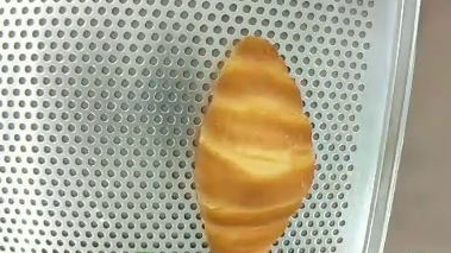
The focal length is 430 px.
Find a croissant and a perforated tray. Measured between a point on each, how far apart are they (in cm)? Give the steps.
Croissant: pixel (252, 155), depth ≈ 22.2 cm
Perforated tray: pixel (43, 30), depth ≈ 22.0 cm
Offset in the image plane ≈ 14.4 cm
Depth offset = 22.2 - 22.0 = 0.2 cm
Total distance = √(offset in the image plane² + depth offset²) = √(14.4² + 0.2²) = 14.4 cm
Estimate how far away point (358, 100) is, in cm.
28.1
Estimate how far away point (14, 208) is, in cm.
24.0
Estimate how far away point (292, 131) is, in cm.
23.1
